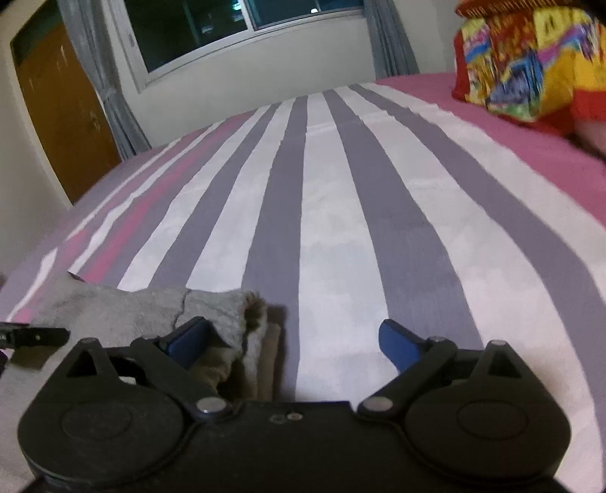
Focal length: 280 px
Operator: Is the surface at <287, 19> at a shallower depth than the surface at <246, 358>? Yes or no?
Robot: no
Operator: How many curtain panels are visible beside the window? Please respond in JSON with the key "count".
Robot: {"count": 2}
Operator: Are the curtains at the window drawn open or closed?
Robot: Drawn open
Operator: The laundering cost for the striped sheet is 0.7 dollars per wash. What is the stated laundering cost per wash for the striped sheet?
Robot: The stated laundering cost is 0.7 dollars per wash.
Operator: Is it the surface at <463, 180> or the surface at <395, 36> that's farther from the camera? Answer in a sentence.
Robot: The surface at <395, 36> is more distant.
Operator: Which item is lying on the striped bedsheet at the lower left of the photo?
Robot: A grey cloth
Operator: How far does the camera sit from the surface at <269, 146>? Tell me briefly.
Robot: 0.484 metres.
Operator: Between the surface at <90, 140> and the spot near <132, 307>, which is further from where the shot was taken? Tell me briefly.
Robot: The surface at <90, 140>, I'd say.
